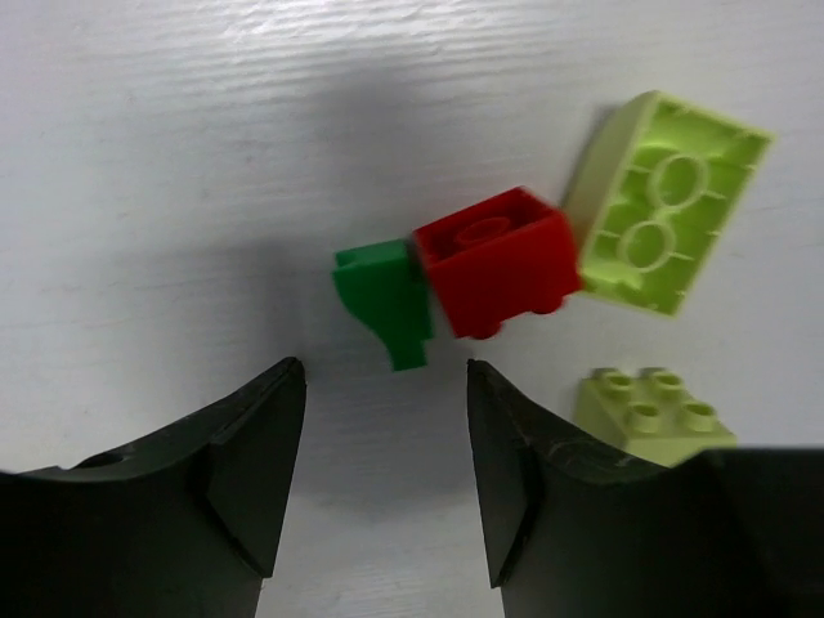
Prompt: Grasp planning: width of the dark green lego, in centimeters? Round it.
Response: 2 cm

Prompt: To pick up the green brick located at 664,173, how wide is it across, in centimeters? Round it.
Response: 4 cm

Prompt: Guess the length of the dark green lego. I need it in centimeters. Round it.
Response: 3 cm

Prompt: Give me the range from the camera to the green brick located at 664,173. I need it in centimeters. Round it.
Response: 12 cm

